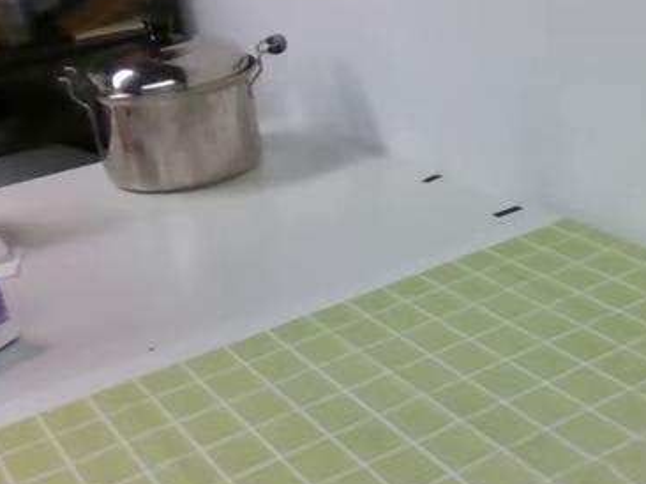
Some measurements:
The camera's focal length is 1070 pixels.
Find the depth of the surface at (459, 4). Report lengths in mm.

1167

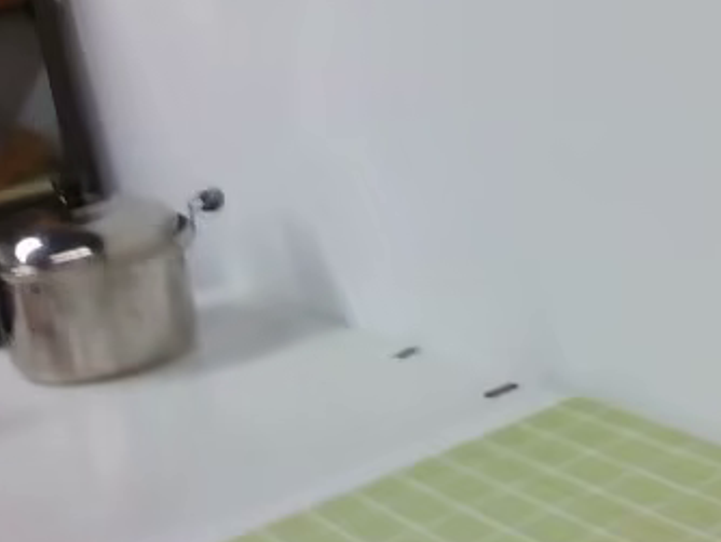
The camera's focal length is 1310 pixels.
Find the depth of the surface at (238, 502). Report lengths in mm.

982

